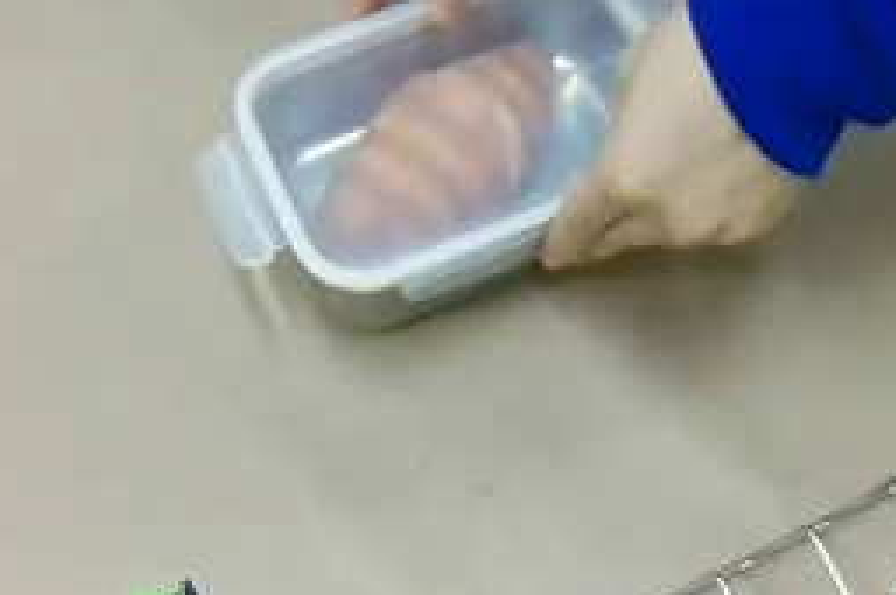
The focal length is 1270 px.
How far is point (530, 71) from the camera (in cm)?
60.3
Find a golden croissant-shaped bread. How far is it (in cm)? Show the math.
Position in the image: (453, 145)
Edge pixels: (324, 209), (555, 94)
Size in pixels = √((555 − 324)² + (209 − 94)²) = 258 px
Actual size ≈ 12.3 cm
Distance = focal length × actual size ÷ size in pixels = 1270 × 12.3 ÷ 258 = 60.5 cm
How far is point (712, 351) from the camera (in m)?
0.551
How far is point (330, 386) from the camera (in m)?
0.547
